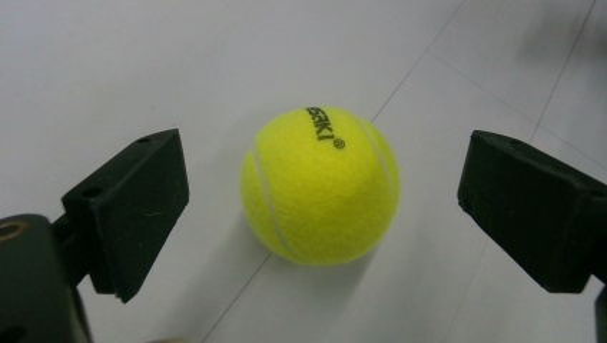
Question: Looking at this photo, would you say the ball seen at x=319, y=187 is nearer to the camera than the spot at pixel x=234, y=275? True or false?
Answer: True

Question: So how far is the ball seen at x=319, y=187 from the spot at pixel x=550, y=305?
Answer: Around 157 mm

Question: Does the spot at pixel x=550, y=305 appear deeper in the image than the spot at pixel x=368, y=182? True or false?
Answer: True

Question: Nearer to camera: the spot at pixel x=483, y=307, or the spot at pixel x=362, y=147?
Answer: The spot at pixel x=362, y=147

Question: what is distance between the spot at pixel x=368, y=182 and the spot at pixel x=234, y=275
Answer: Around 79 mm

